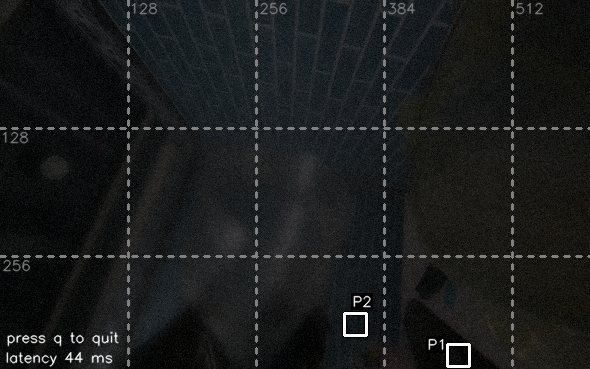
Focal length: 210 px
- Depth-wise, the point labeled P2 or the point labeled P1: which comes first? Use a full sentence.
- In the comparison between the point labeled P2 and the point labeled P1, the closer to the camera is the point labeled P1.
